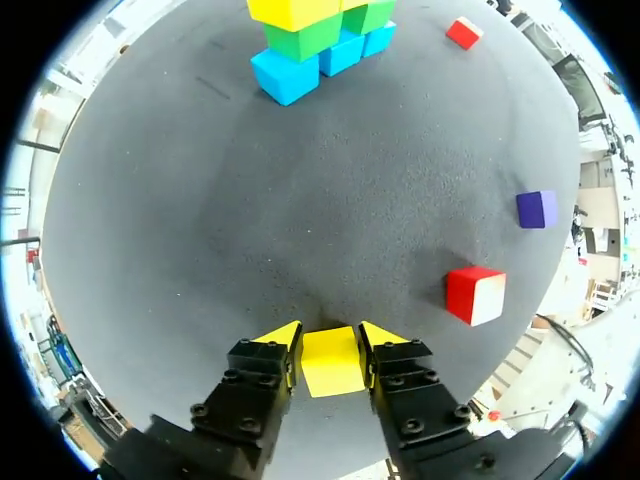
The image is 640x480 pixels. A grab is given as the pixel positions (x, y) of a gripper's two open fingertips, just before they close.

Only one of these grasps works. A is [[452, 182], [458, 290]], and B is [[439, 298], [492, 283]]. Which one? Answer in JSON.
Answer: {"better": "B", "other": "finger_hits_object"}

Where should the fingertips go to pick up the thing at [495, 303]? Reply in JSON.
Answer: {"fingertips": [[435, 316], [494, 267]]}

